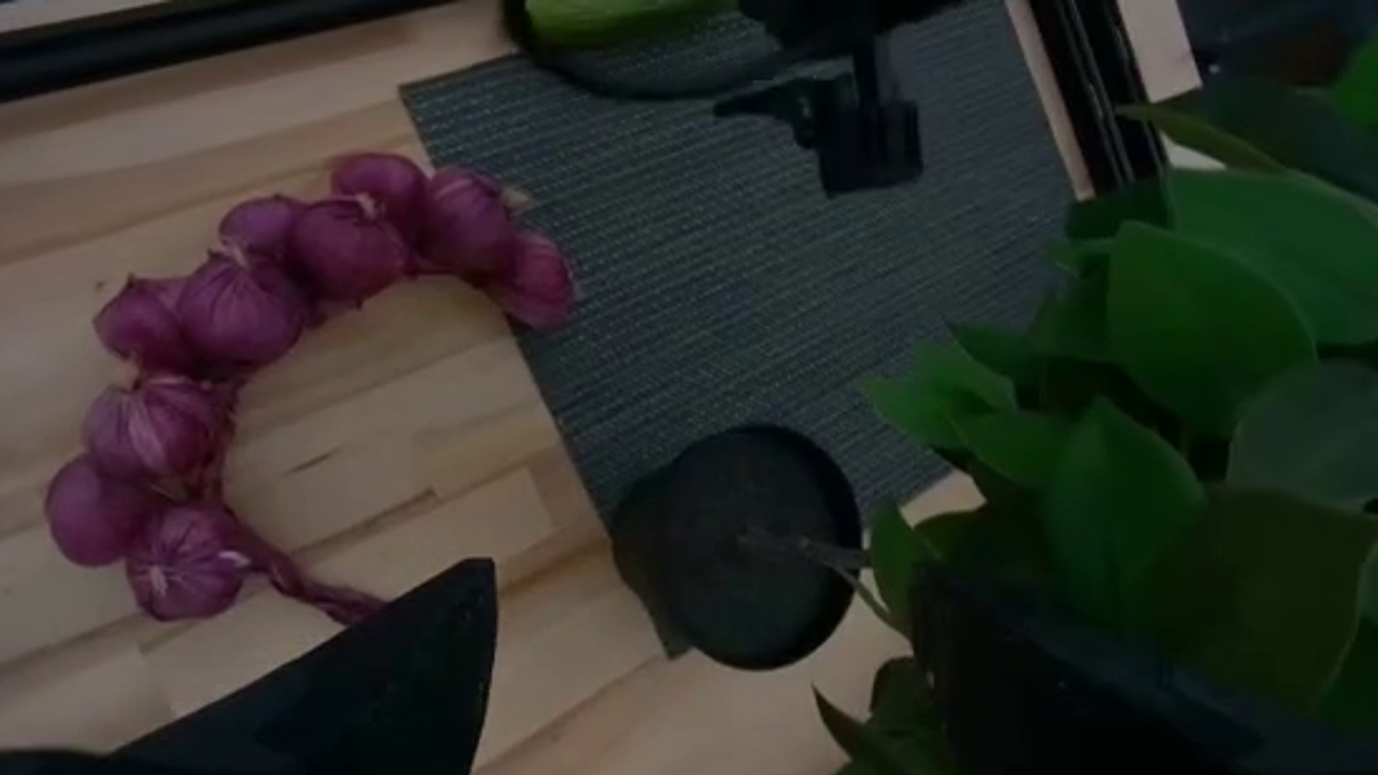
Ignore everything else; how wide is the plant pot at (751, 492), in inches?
Approx. 4.9 inches
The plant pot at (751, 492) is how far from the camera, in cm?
Approx. 40.7 centimetres
